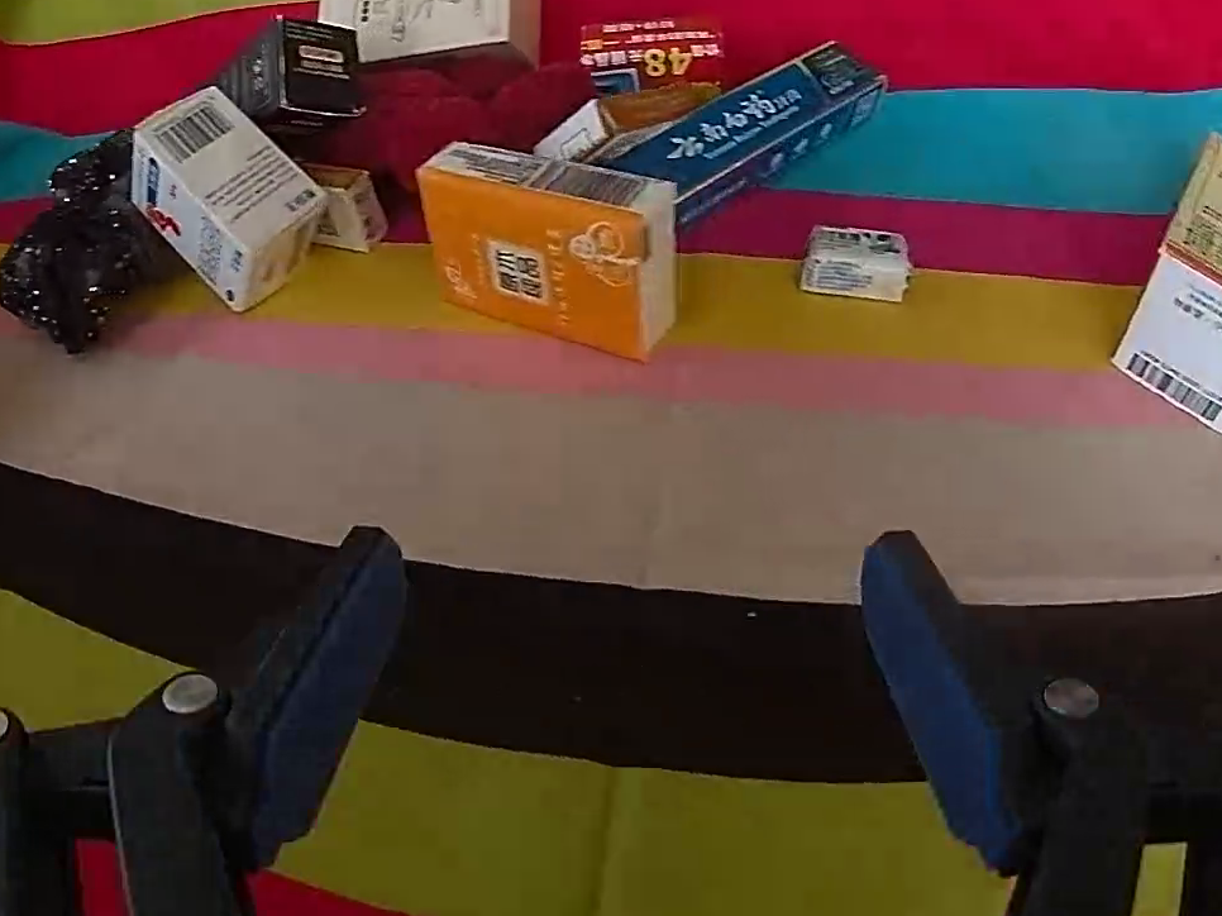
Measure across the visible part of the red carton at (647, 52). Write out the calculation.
True size ≈ 5.7 cm
Edges: (577, 55), (724, 50)
Size in the image = sqrt((724 - 577)^2 + (55 - 50)^2) = 147 px
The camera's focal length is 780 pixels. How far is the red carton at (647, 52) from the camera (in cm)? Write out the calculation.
Depth = focal length * true size / size in the image = 780 * 5.7 / 147 = 30.2 cm
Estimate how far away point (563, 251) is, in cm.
20.7
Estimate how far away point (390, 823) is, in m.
0.136
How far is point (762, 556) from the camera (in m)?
0.179
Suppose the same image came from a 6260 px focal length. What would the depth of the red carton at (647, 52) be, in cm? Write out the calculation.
Depth = focal length * true size / size in the image = 6260 * 5.7 / 147 = 242.7 cm
